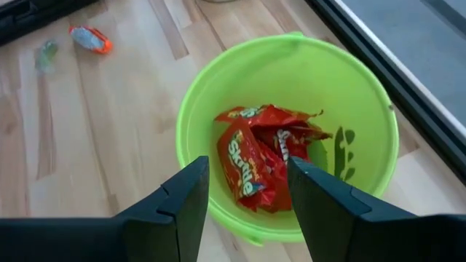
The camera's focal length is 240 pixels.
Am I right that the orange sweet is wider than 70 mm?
no

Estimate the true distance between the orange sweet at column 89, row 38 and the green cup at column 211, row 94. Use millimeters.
275

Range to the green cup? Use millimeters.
201

